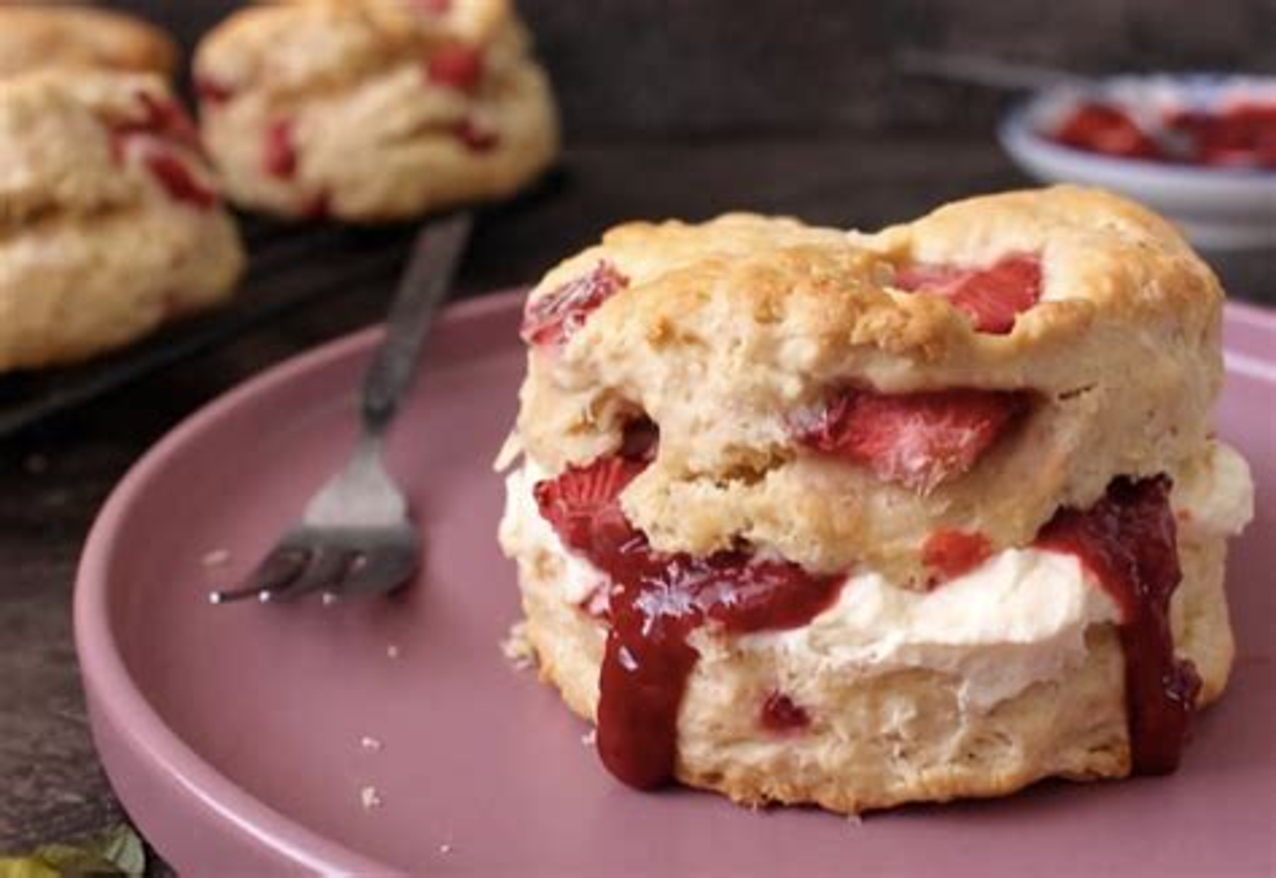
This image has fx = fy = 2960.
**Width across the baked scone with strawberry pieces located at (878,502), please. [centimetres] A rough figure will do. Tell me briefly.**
Around 8 centimeters, I'd say.

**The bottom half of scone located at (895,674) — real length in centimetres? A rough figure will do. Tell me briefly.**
Approximately 7 centimeters.

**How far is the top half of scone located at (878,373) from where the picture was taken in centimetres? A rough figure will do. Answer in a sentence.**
It's roughly 29 centimeters from the lens.

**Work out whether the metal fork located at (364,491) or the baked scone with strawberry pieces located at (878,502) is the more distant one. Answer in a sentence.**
The metal fork is the farther one.

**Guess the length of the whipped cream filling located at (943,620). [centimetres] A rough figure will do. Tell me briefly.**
7 centimeters end to end.

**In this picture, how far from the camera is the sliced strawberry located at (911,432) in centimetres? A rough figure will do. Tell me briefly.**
30 centimeters.

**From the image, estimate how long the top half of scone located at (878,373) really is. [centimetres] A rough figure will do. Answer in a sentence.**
It's 7 centimeters long.

